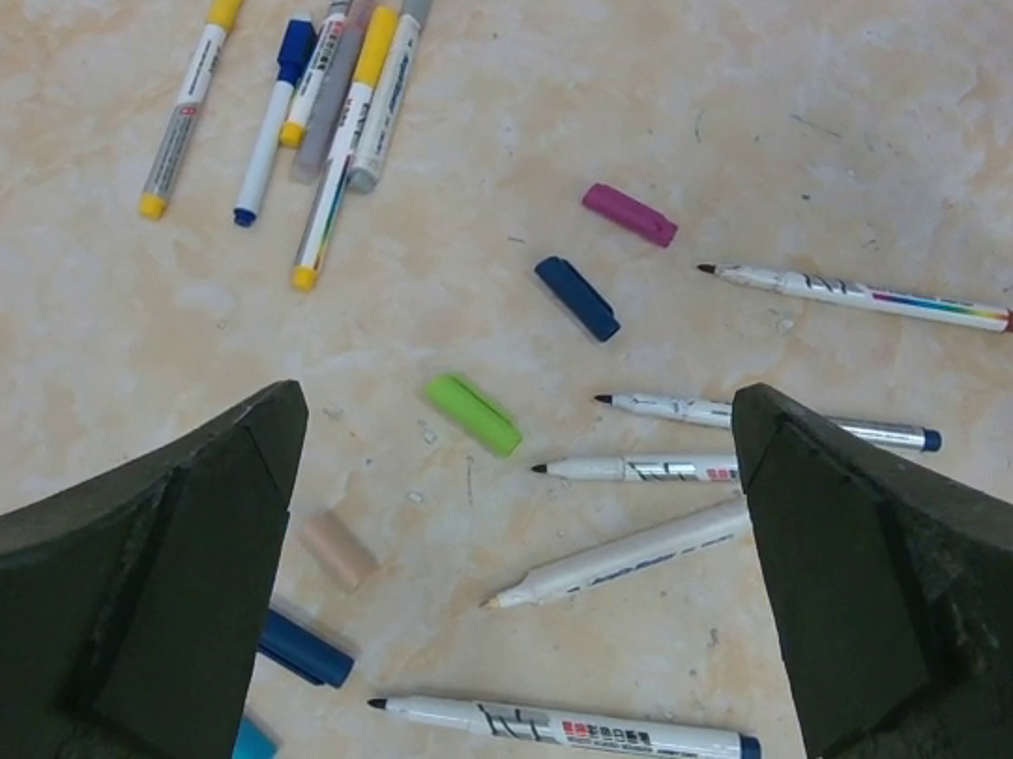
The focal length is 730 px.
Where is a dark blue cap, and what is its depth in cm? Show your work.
Position in the image: (572, 289)
Edges: (545, 260), (613, 333)
Size in the image = √((613 - 545)² + (333 - 260)²) = 100 px
Real size ≈ 4.1 cm
Depth = focal length × real size / size in the image = 730 × 4.1 / 100 = 29.9 cm
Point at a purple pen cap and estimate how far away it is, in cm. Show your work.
Position in the image: (613, 205)
Edges: (589, 191), (672, 237)
Size in the image = √((672 - 589)² + (237 - 191)²) = 95 px
Real size ≈ 4.1 cm
Depth = focal length × real size / size in the image = 730 × 4.1 / 95 = 31.5 cm
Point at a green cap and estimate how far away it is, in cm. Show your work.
Position in the image: (480, 416)
Edges: (434, 379), (516, 445)
Size in the image = √((516 - 434)² + (445 - 379)²) = 105 px
Real size ≈ 4.1 cm
Depth = focal length × real size / size in the image = 730 × 4.1 / 105 = 28.5 cm
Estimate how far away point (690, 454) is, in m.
0.288
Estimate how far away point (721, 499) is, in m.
0.283
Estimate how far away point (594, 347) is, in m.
0.304
